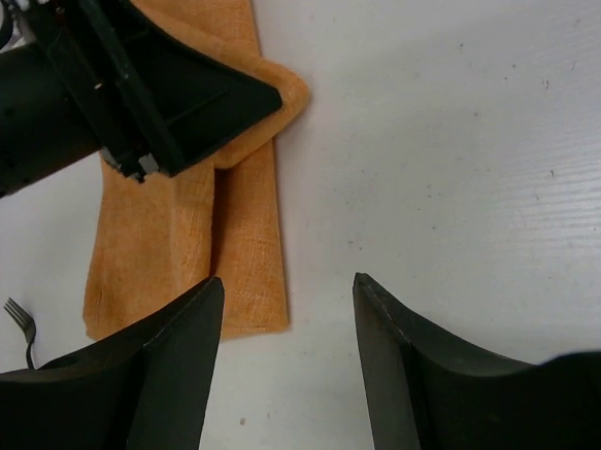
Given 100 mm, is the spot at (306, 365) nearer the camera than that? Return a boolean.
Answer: False
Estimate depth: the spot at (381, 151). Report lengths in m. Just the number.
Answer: 0.232
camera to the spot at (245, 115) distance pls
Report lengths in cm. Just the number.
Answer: 22.3
